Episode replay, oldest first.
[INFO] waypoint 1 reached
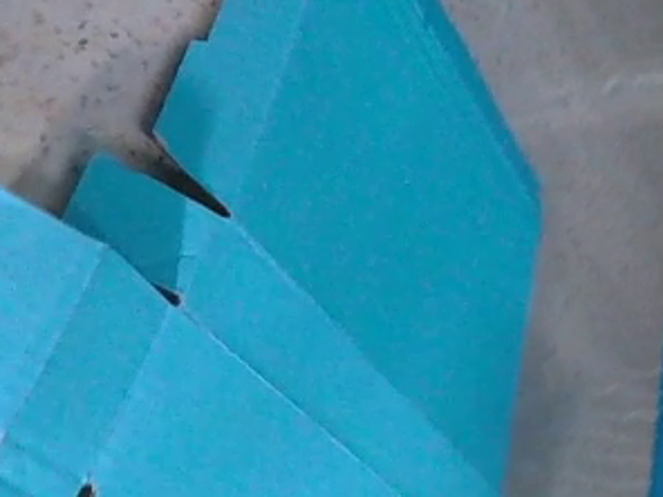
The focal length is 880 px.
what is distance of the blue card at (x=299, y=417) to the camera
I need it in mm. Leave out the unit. 240
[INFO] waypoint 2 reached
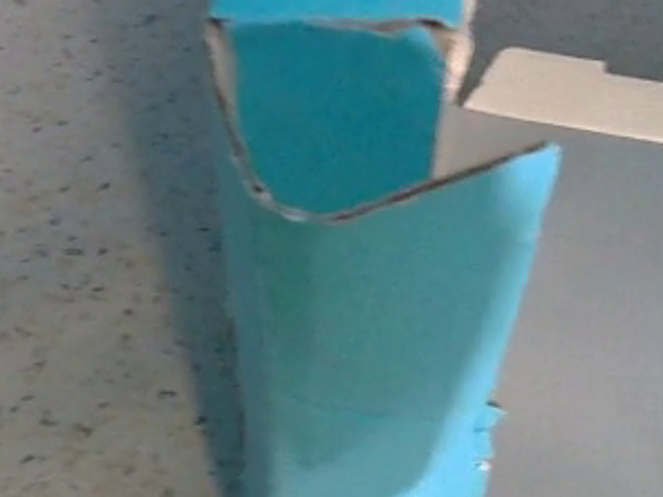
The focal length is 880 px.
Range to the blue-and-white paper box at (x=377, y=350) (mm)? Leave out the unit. 90
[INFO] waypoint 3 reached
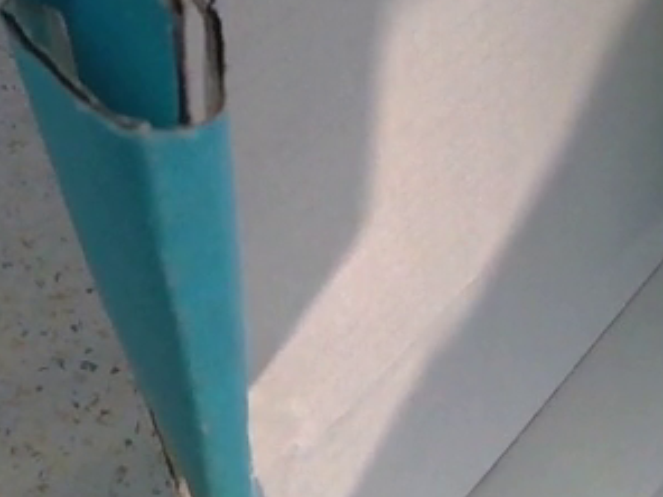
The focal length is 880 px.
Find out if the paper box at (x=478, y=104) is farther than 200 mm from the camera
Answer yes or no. No.
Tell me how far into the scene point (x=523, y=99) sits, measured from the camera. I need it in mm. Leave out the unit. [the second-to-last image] 335
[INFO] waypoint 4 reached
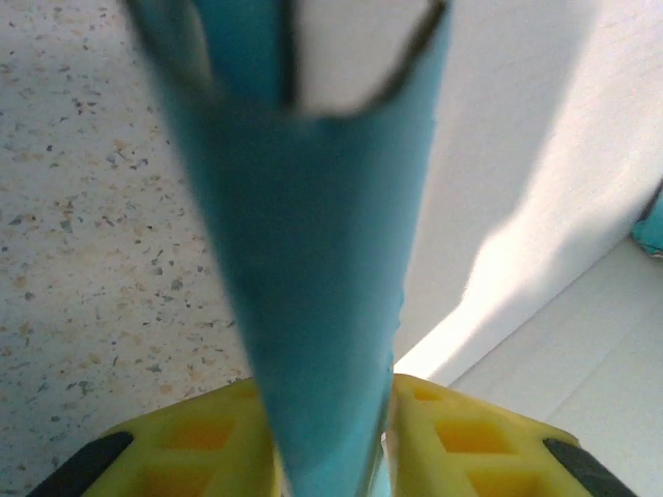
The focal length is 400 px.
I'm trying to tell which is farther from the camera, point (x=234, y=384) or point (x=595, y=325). point (x=595, y=325)
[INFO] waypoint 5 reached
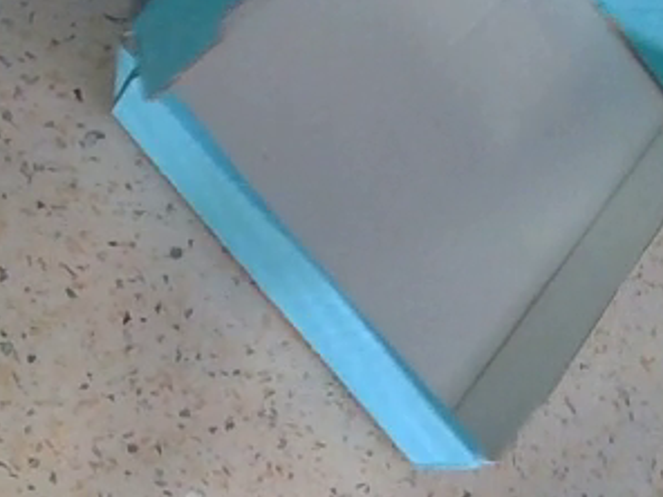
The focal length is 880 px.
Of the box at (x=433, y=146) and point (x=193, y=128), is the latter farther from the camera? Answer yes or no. No.
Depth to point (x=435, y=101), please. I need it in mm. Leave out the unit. 291
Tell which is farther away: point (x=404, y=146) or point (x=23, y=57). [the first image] point (x=404, y=146)
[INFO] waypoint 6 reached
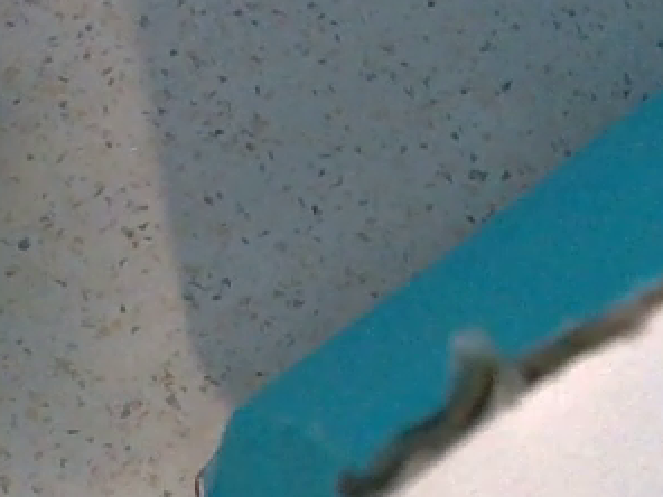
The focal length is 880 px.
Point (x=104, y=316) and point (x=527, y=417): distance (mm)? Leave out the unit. 109
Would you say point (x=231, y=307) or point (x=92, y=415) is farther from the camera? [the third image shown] point (x=92, y=415)
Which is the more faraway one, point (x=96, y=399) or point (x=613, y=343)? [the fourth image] point (x=613, y=343)
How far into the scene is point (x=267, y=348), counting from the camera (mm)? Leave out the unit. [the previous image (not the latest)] 234
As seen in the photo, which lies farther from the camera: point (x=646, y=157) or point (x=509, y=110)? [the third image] point (x=646, y=157)
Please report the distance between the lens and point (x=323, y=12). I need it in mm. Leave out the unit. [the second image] 91
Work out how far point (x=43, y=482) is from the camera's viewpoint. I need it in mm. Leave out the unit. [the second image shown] 184
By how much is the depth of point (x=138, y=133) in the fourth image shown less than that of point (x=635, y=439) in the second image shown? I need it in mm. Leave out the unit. 92
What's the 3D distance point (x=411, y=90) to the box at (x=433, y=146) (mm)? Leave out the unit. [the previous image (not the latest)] 19
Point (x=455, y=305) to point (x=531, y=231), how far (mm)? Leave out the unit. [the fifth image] 45
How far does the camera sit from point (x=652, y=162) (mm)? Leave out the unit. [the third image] 211
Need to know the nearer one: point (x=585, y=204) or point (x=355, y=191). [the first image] point (x=355, y=191)
